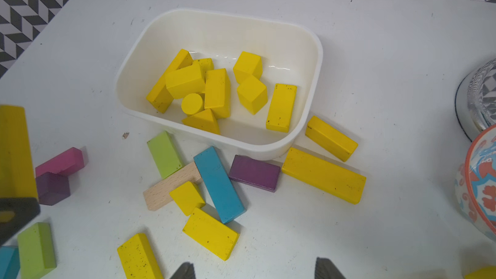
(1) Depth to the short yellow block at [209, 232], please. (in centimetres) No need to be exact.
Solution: About 24 cm.
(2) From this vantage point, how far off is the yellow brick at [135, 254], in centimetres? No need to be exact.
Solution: About 24 cm.
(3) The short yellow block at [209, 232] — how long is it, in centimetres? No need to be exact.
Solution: About 6 cm.
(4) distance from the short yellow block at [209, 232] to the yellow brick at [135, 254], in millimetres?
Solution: About 92 mm.
